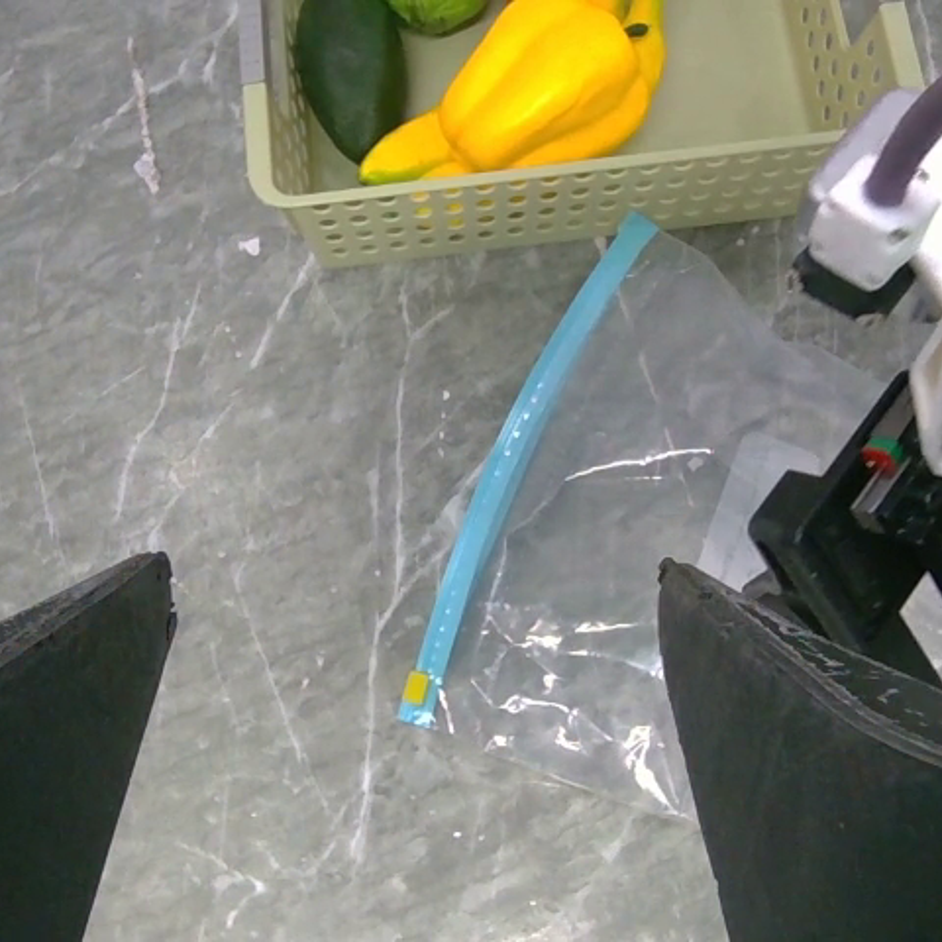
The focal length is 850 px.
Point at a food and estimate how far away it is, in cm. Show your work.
Pixel: (346, 44)
Edge pixels: (301, 81), (405, 81)
Size in the image = 405 - 301 = 104 px
Real size ≈ 5.3 cm
Distance from the camera = focal length * real size / size in the image = 850 * 5.3 / 104 = 43.3 cm
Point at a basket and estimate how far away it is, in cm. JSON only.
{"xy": [768, 83], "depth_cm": 45.8}
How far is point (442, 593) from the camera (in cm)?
38.9
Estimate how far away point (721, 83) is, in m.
0.459
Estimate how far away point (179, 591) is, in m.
0.418
